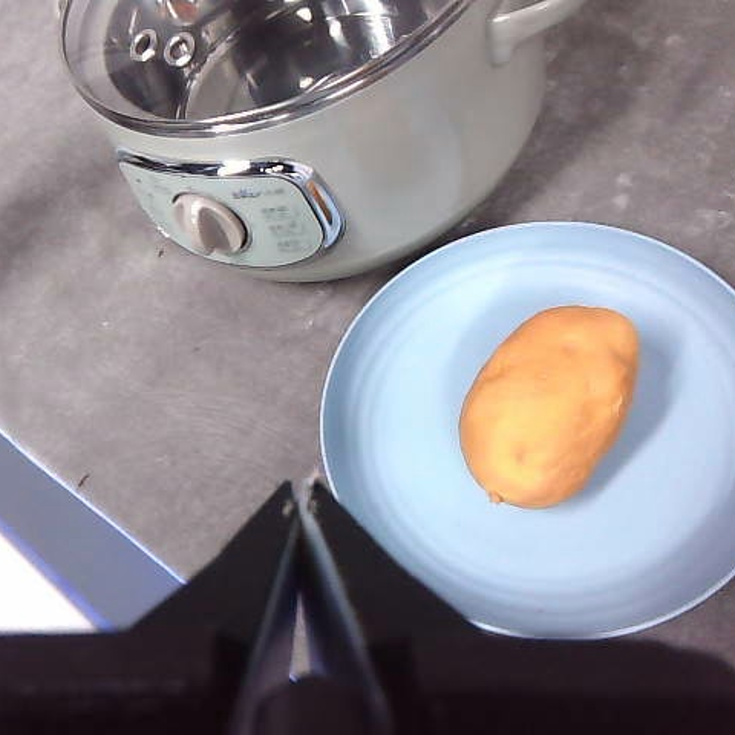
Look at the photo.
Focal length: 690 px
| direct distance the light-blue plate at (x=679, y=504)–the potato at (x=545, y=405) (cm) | 8 |
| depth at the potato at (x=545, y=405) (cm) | 27 |
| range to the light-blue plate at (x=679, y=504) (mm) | 292 |
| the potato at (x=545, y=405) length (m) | 0.09 |
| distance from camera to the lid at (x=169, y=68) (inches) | 16 |
